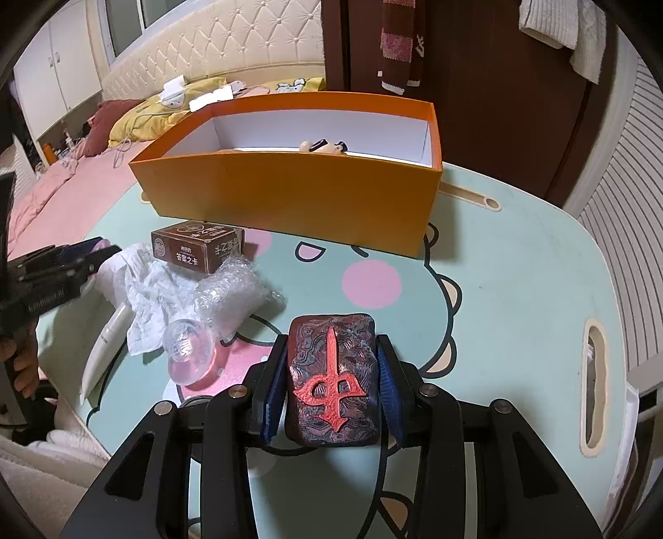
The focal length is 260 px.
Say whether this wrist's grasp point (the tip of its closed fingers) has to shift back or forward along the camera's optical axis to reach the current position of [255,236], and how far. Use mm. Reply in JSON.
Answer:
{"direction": "forward", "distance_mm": 48}

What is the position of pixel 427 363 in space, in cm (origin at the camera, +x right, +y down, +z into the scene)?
(5.0, 4.4, 12.1)

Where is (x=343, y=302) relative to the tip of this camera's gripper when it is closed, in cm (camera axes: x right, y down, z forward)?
(0.6, -2.3, 1.5)

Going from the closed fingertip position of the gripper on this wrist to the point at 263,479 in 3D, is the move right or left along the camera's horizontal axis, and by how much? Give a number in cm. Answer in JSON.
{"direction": "left", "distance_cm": 3.3}

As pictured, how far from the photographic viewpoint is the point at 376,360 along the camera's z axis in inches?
3.93

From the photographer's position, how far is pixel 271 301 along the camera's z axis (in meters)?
0.146

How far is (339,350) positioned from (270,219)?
0.341 ft

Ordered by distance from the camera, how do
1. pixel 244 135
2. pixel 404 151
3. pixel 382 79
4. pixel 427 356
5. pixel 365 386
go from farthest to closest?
pixel 382 79 > pixel 244 135 > pixel 404 151 > pixel 427 356 > pixel 365 386

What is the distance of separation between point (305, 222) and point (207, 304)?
77mm

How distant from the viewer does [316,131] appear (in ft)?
0.731

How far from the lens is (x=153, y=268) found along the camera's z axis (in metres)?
0.151

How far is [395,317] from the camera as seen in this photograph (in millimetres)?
137

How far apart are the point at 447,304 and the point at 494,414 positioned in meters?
0.085

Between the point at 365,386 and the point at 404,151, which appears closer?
the point at 365,386

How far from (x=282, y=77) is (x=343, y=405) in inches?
36.12

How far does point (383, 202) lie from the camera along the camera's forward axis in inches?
4.97

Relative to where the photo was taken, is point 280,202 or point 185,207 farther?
point 185,207

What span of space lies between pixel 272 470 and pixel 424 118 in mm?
268

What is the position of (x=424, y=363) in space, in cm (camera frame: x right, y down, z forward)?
(4.9, 4.4, 12.1)

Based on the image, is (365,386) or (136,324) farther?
(136,324)

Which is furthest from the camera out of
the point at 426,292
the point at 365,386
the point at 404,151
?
the point at 404,151

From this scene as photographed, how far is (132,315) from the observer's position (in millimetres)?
133

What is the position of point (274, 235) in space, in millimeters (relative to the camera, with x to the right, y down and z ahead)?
(-39, -31, 176)

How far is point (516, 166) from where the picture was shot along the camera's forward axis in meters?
0.543

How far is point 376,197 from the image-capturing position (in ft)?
0.409

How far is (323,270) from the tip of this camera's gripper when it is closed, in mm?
50

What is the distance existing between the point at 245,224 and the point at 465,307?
0.160 metres
